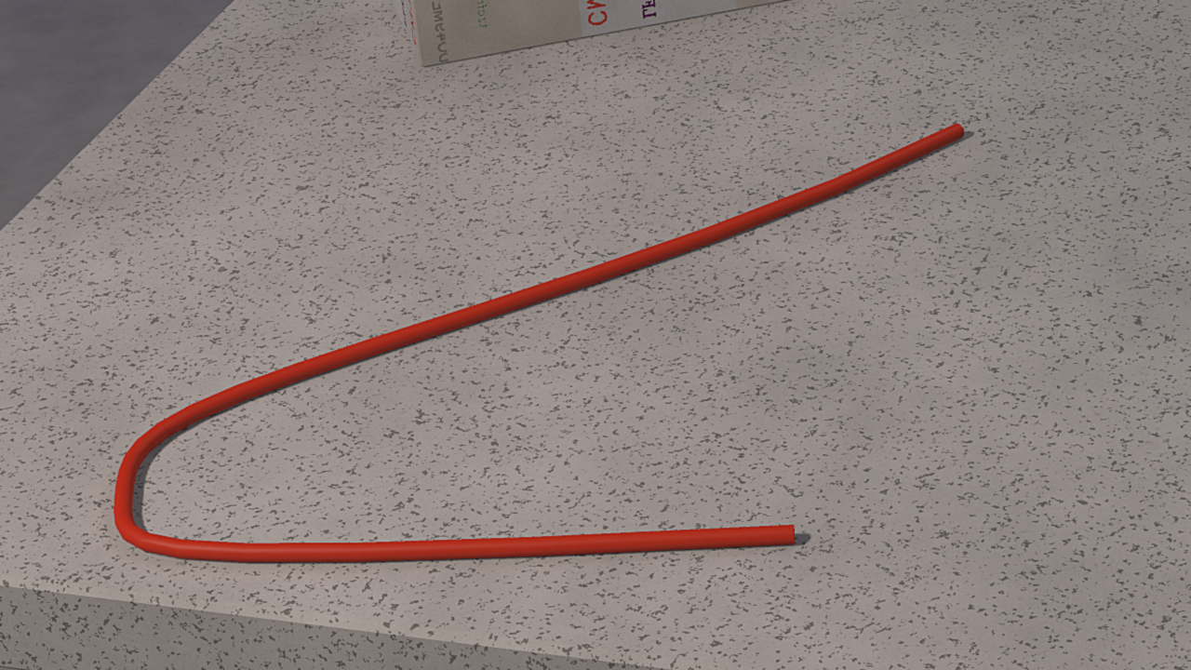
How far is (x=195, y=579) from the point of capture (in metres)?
0.807

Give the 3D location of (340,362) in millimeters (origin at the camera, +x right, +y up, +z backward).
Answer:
(-71, -8, -892)

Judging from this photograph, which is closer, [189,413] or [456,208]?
[189,413]

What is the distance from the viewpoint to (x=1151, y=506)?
2.611 ft

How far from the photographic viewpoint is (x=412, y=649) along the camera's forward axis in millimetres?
782

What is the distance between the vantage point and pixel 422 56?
3.481 ft

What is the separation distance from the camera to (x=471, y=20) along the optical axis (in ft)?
3.474

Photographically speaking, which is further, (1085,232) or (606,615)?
(1085,232)

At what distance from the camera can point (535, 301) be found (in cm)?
91.4

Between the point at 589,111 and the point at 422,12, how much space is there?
0.072 meters

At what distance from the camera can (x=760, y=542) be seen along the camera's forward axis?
31.27 inches

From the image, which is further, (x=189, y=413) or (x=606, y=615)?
(x=189, y=413)

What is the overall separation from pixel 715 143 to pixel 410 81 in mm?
118

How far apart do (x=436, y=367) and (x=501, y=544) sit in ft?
0.333

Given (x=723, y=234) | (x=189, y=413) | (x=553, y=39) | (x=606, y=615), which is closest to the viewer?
(x=606, y=615)

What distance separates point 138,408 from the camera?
2.902 feet

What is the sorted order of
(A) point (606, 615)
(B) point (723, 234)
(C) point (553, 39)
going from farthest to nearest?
1. (C) point (553, 39)
2. (B) point (723, 234)
3. (A) point (606, 615)

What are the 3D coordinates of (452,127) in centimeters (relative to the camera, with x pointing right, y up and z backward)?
(-4.6, 6.6, -102.2)

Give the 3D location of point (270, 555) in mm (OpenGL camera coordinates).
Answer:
(-82, -56, -808)

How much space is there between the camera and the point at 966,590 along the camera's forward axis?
772mm

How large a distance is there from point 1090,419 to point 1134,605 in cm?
8.5

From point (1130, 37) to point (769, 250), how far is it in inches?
6.89

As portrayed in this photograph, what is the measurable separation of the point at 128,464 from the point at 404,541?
0.090 m
